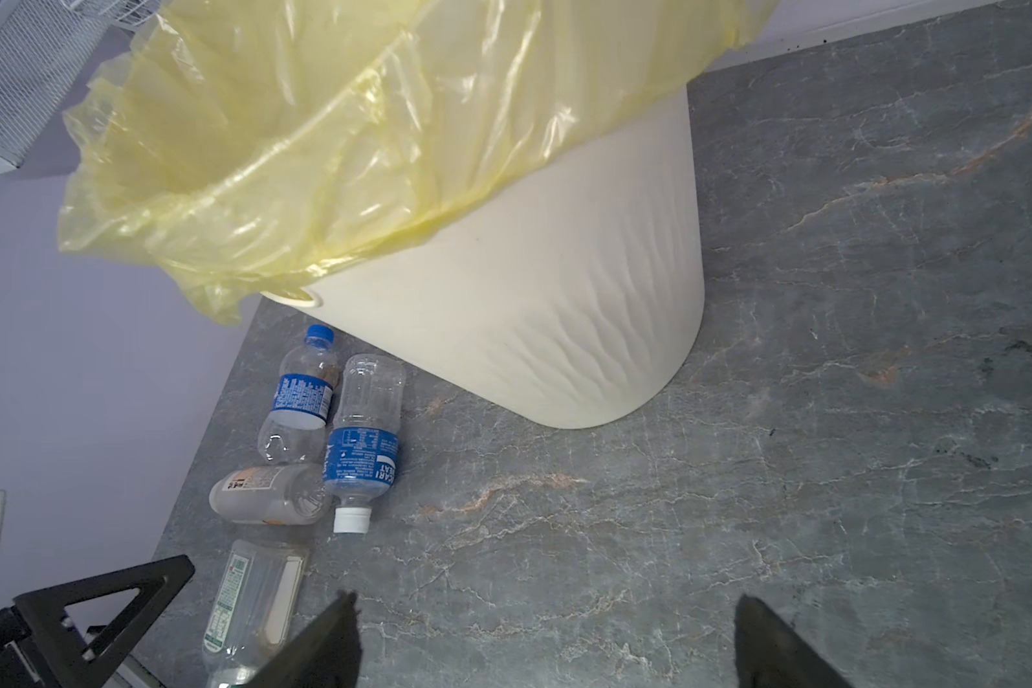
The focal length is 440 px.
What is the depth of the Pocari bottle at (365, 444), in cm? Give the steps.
Physical size: about 6.4 cm
Opposite edges: (329, 439), (398, 450)
Size in pixels = sqrt((398 - 329)^2 + (450 - 439)^2) = 70 px
Distance from the camera = focal length * physical size / size in pixels = 440 * 6.4 / 70 = 40.2 cm
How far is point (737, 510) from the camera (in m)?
0.304
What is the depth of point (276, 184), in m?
0.115
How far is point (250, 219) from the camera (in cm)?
12.2
